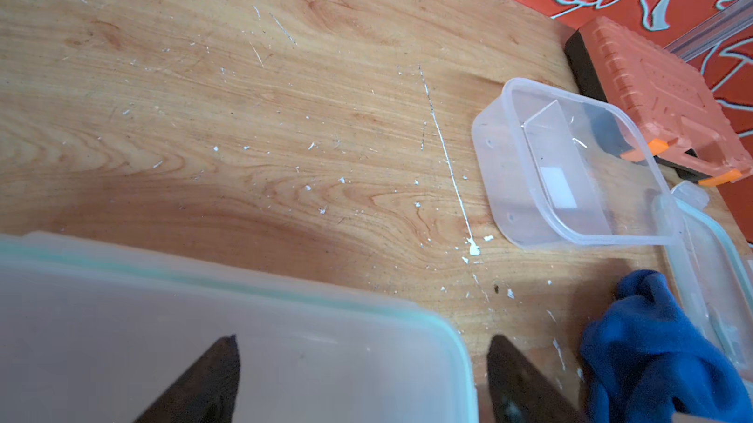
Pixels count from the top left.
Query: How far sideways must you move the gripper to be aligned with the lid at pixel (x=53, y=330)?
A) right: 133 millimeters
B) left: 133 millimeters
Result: B
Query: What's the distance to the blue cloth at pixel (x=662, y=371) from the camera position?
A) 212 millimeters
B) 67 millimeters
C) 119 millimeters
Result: A
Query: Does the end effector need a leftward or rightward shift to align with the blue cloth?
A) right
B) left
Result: A
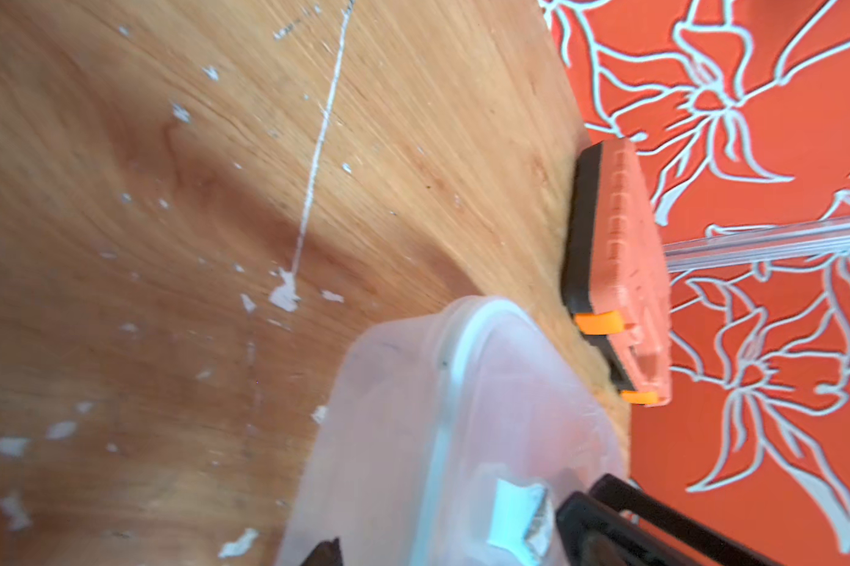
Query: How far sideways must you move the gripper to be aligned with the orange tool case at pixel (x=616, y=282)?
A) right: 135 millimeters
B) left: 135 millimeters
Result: A
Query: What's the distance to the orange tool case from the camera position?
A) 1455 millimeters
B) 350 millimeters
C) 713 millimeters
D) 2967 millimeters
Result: B
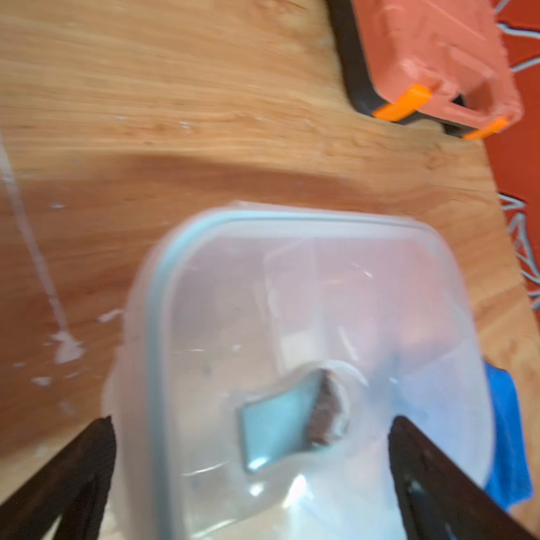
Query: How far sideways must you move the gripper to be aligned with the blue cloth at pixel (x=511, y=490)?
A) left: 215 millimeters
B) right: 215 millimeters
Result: B
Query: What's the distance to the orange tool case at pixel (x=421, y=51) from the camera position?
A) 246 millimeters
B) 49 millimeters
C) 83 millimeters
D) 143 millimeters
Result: A
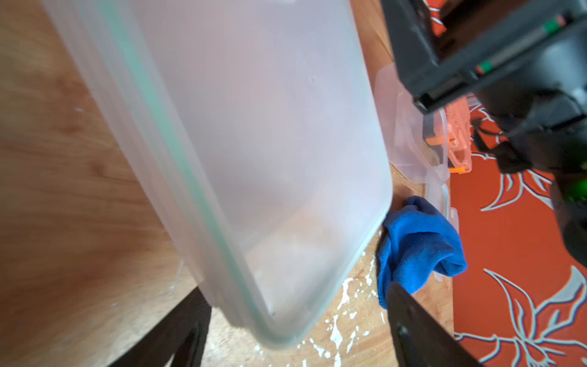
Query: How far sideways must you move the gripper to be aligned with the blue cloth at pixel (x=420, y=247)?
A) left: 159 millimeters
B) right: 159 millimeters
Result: B
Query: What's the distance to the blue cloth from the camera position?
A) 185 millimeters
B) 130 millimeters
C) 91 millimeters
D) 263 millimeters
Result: D
